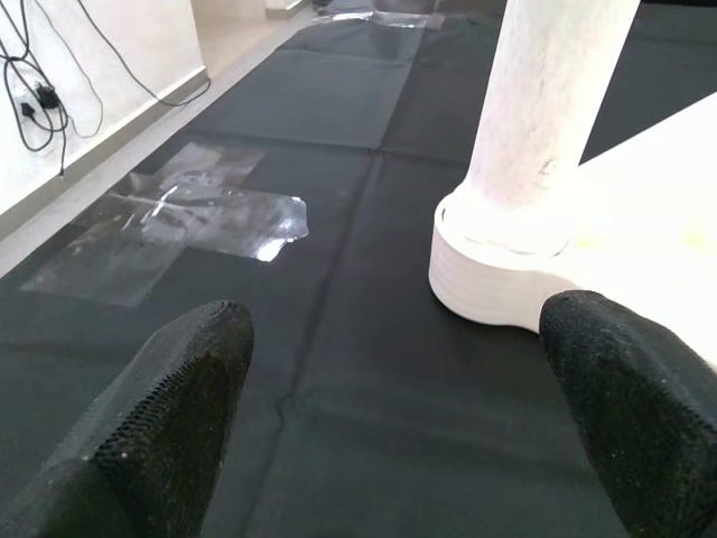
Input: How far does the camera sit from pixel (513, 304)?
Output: Looks like 25.8 centimeters.
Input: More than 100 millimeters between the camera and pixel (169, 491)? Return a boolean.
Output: False
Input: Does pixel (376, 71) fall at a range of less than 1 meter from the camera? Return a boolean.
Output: True
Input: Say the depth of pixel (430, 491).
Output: That's 20.8 centimeters.
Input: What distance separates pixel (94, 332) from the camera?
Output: Looks like 27.2 centimeters.
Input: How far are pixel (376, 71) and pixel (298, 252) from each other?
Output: My estimate is 36.6 centimeters.
